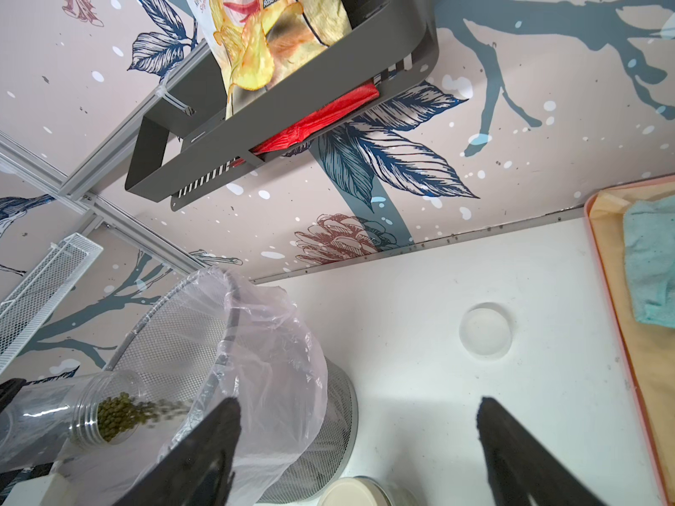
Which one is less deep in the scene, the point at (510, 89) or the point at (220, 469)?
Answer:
point at (220, 469)
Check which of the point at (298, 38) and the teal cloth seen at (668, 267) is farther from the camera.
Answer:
teal cloth seen at (668, 267)
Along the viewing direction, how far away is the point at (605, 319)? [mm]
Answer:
322
